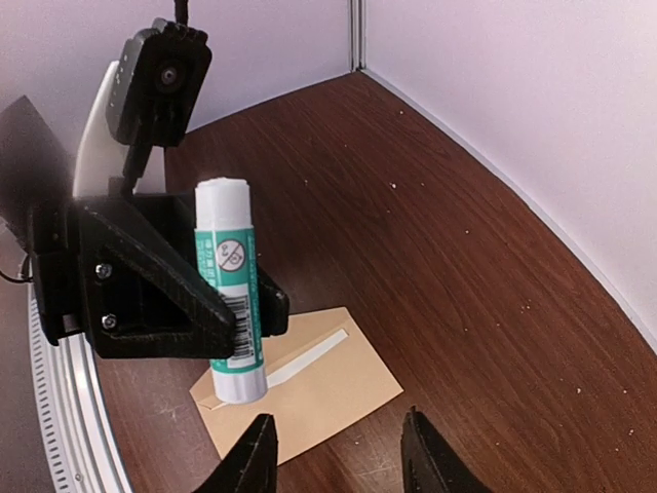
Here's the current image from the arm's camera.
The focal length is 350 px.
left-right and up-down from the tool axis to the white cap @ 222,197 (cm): 4 left, then 6 up
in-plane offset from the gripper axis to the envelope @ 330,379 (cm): 1 left, then 21 down
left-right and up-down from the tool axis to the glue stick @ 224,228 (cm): 3 left, then 5 up
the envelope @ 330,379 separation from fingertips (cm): 31
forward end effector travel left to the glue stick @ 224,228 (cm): 3
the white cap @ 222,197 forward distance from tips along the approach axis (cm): 4
